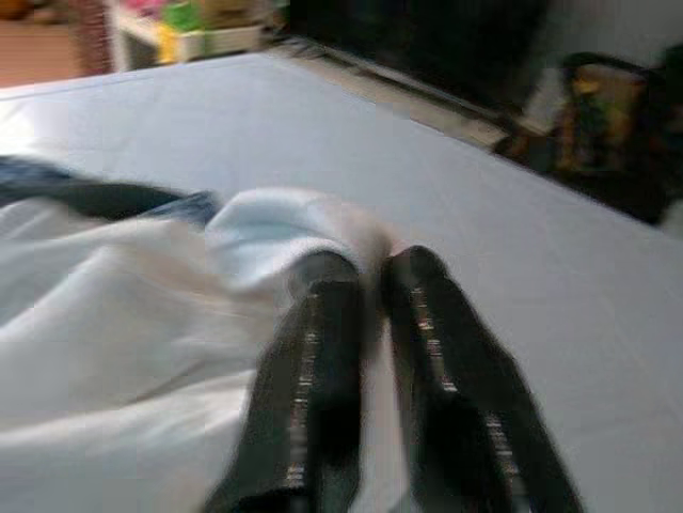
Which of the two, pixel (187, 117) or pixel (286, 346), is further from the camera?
pixel (187, 117)
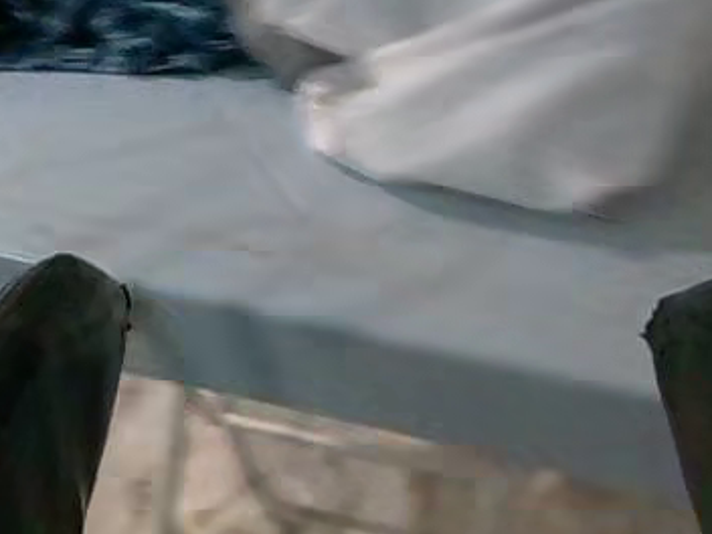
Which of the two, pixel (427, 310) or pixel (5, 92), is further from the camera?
pixel (5, 92)
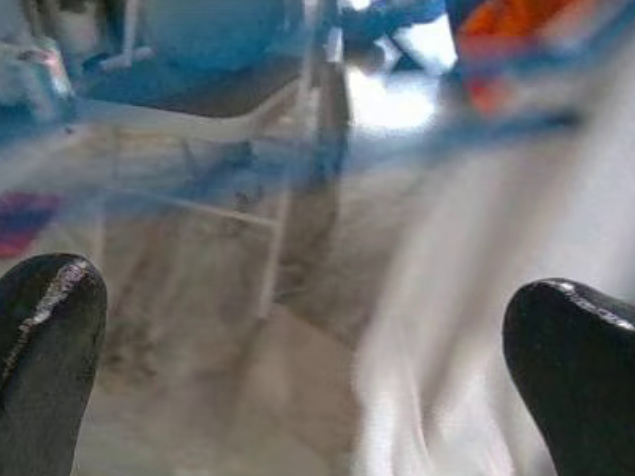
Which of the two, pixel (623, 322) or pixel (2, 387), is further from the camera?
pixel (623, 322)
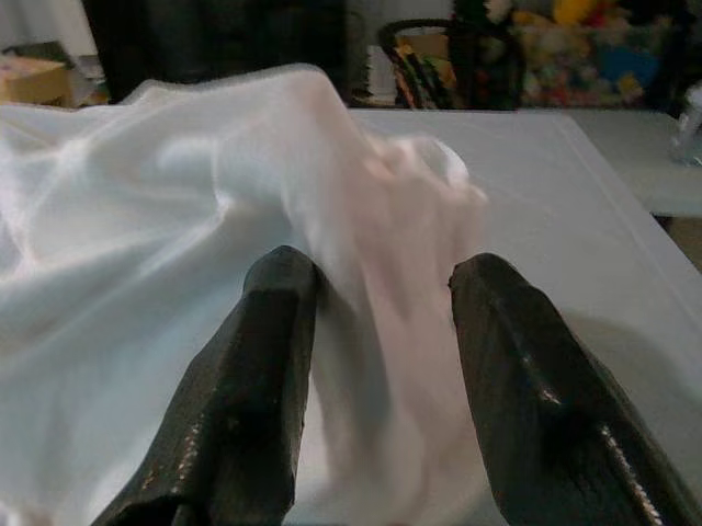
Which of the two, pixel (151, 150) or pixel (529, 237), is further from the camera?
pixel (529, 237)
